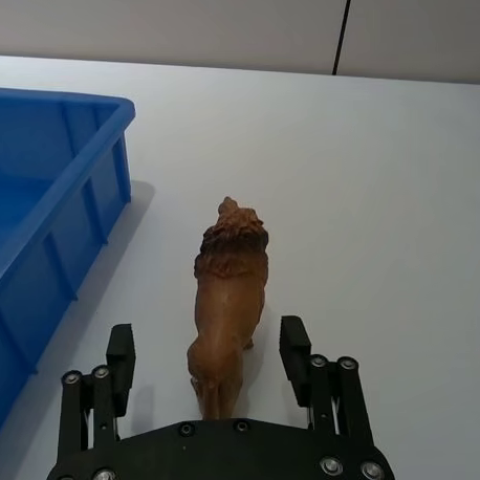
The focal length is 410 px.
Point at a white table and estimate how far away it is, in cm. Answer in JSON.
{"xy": [407, 166], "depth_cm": 33.8}
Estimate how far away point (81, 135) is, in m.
0.293
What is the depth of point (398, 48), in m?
0.461
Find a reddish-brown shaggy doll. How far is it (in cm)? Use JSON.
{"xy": [228, 281], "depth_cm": 17.6}
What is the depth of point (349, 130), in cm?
38.3
